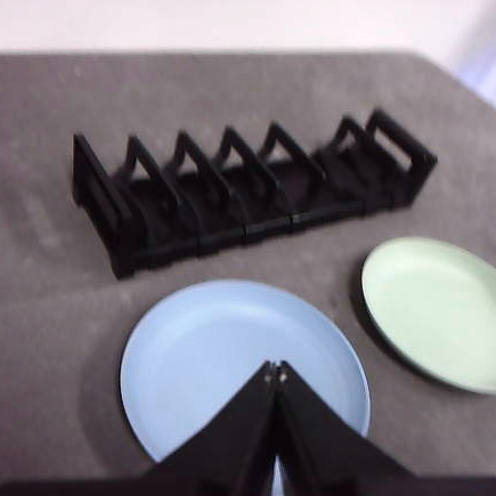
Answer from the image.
Q: Do we move right or left to line up with the blue plate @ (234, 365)?
a) right
b) left
A: b) left
Q: Would the gripper still be short of the blue plate after advancing 200 mm in the direction it points?
a) Yes
b) No
A: a) Yes
